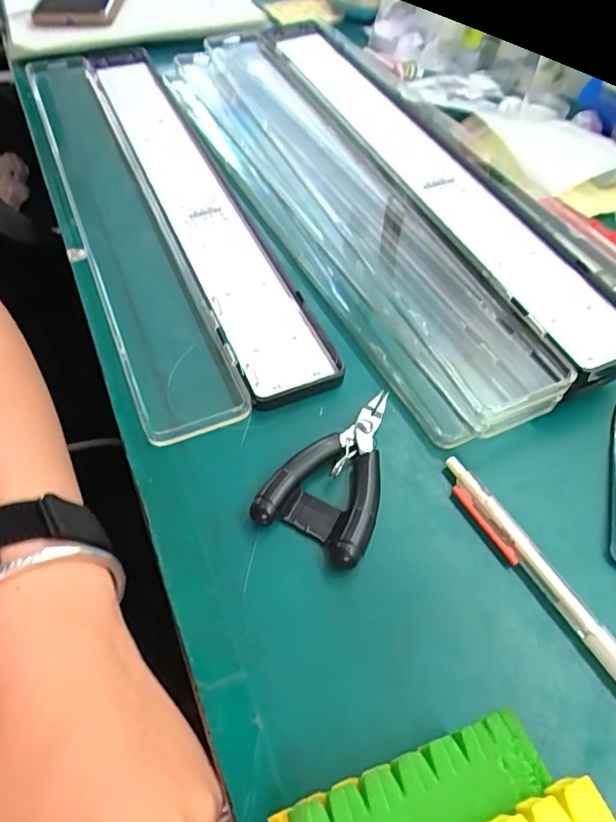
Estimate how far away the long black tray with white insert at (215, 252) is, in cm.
38.0
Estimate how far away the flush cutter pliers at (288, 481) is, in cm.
25.5
